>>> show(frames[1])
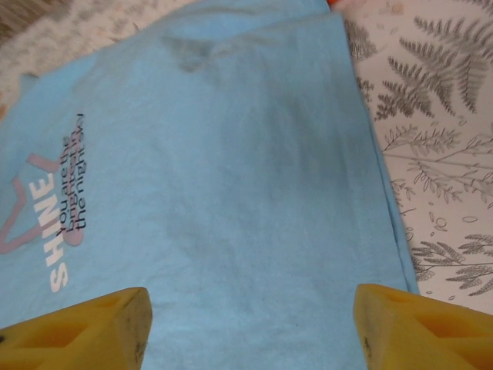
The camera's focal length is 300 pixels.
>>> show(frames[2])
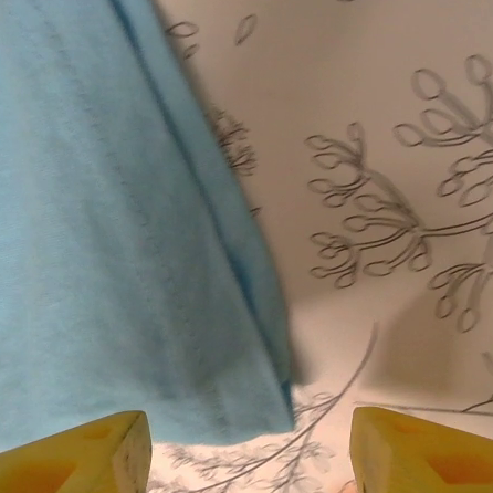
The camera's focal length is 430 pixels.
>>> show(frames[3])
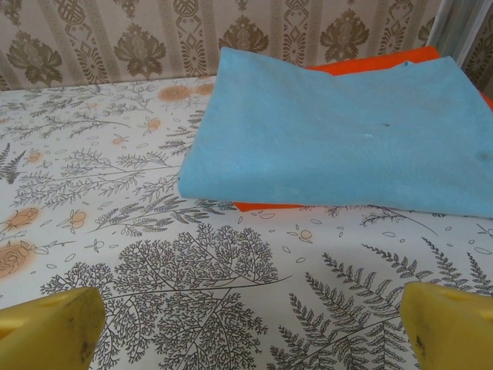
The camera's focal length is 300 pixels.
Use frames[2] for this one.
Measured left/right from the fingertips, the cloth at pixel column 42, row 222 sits 57 millimeters to the left.
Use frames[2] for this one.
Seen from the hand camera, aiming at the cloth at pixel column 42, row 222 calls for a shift up.
